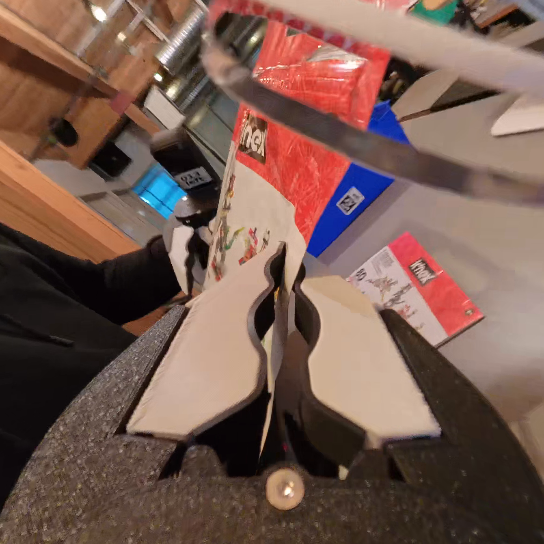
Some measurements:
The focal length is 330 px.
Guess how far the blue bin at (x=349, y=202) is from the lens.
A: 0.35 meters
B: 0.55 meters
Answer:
B: 0.55 meters
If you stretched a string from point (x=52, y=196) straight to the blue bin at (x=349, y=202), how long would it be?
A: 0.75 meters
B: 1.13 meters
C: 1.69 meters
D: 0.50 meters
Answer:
A: 0.75 meters
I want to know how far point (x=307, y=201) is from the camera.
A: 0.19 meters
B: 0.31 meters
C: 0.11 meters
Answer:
C: 0.11 meters
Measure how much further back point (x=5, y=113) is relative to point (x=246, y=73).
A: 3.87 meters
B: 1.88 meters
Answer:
A: 3.87 meters
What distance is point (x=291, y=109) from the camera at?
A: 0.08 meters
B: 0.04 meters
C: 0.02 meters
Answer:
A: 0.08 meters
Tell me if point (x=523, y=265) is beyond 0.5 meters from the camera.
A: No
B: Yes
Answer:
A: No
